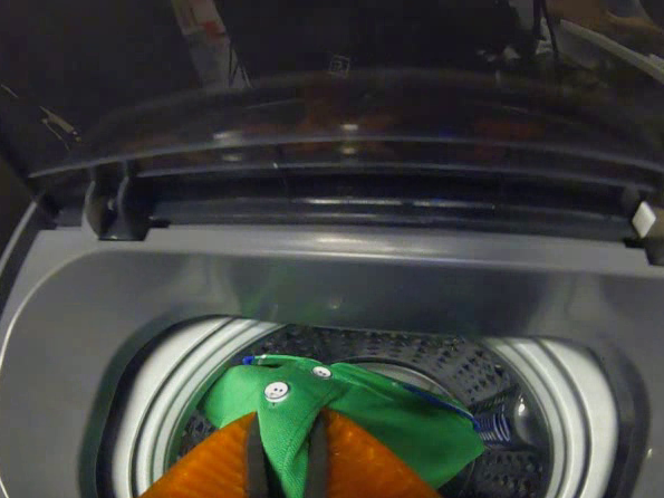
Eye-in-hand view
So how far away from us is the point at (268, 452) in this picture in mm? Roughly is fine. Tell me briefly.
It's 103 millimetres away.

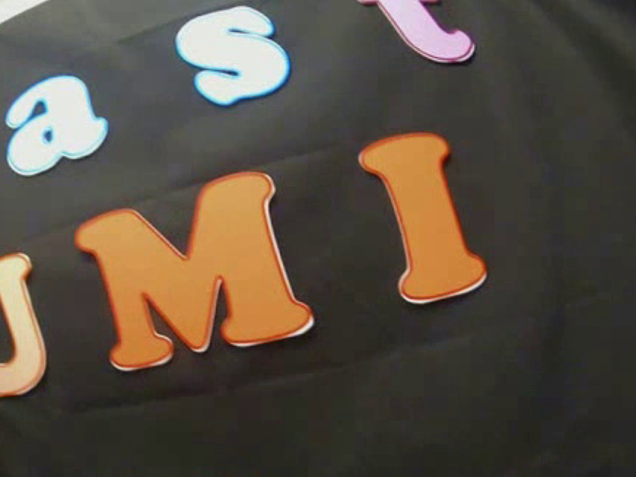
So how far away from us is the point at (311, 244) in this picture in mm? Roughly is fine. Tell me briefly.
It's 810 millimetres away.

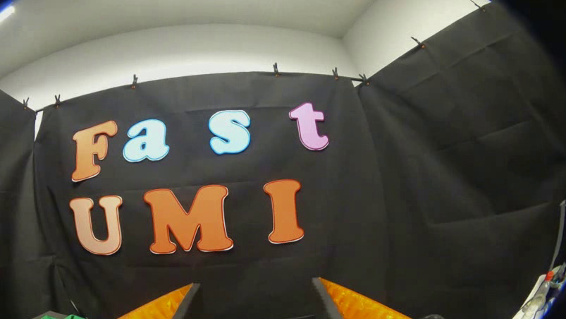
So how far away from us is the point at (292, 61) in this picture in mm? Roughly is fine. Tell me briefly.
It's 1712 millimetres away.

